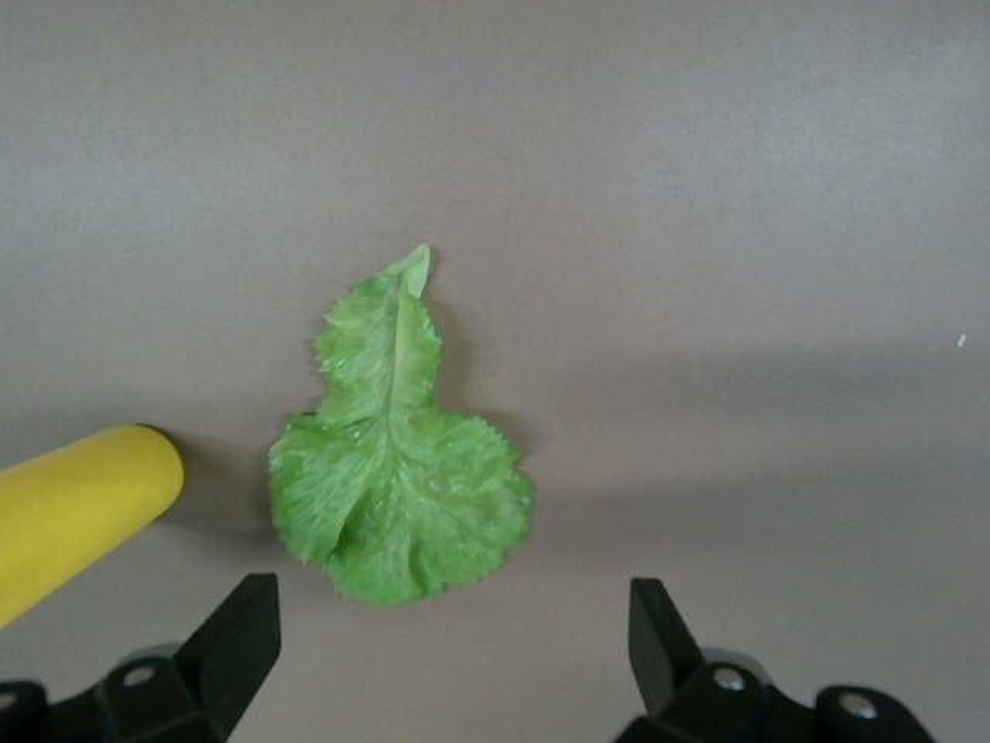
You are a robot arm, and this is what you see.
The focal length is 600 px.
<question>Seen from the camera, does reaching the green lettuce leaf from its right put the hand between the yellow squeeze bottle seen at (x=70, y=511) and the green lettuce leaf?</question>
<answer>no</answer>
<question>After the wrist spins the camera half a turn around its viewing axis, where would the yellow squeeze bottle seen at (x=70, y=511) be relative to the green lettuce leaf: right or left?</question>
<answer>right</answer>
